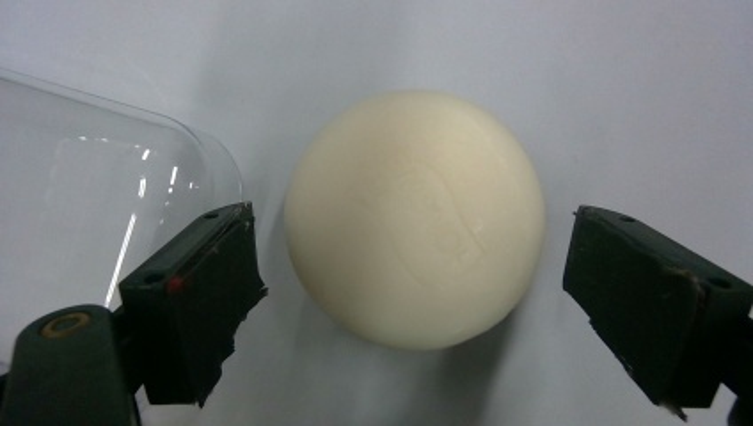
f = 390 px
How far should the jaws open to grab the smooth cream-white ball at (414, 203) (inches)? About 2.5 inches
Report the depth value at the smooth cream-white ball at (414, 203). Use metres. About 0.090 metres
